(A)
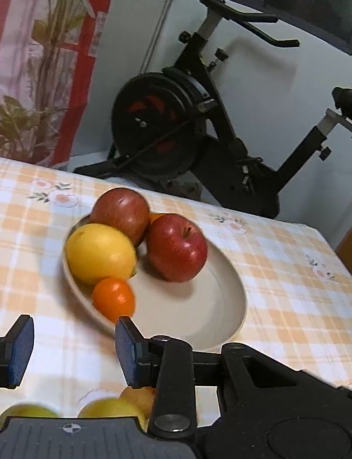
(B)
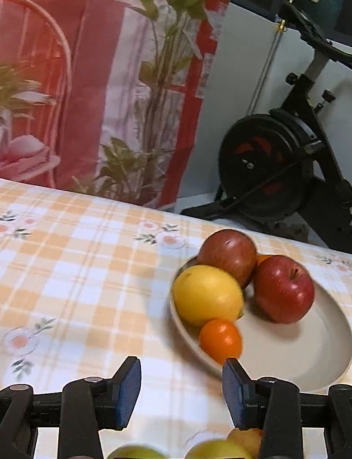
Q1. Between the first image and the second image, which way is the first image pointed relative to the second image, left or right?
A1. right

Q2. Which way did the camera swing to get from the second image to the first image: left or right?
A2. right

